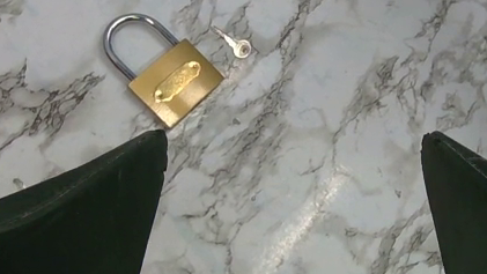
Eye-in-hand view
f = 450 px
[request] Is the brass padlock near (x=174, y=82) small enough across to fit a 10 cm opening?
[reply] yes
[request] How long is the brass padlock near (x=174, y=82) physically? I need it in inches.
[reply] 4.0
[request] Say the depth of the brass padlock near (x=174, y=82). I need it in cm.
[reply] 38.1
